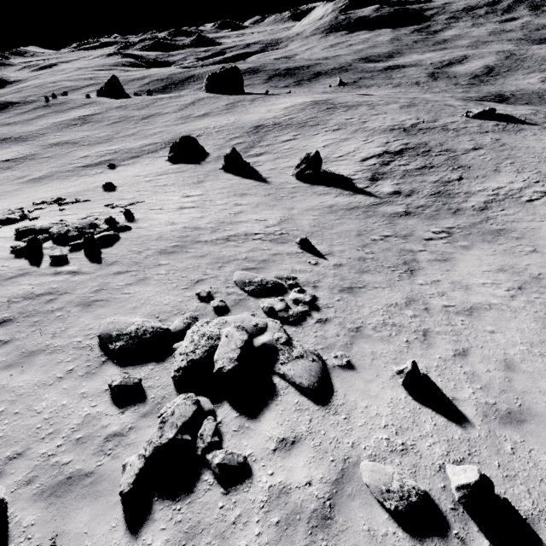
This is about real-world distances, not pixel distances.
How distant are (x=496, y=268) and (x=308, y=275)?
8.87 m

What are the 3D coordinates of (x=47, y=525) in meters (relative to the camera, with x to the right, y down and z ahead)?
(-3.57, 3.99, 4.32)

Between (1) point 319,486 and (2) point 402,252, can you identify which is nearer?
(1) point 319,486

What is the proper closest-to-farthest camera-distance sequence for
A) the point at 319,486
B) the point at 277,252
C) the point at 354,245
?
the point at 319,486
the point at 277,252
the point at 354,245

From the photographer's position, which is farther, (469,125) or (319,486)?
(469,125)

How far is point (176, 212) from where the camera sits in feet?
59.5

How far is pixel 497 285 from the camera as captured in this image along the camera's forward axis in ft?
37.6

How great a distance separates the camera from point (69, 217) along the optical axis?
17719 mm

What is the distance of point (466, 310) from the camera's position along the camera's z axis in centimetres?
998

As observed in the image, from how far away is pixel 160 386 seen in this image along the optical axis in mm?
6582

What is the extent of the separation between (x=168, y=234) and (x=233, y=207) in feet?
18.6

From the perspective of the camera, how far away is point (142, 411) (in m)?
5.99

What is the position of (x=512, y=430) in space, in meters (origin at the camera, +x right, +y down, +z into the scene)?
(5.36, 3.52, 6.11)

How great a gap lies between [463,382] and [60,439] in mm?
9405

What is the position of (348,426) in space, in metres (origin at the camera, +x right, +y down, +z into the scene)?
(1.64, 3.35, 5.95)

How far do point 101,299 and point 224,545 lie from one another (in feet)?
26.5

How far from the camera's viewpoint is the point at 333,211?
60.8ft

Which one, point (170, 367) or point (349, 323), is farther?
point (349, 323)

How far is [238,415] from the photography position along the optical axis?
6031 mm

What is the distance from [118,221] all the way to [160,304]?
890 centimetres

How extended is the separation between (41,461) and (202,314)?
4.94m

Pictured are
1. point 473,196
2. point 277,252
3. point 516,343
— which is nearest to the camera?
point 516,343

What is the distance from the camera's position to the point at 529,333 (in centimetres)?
891
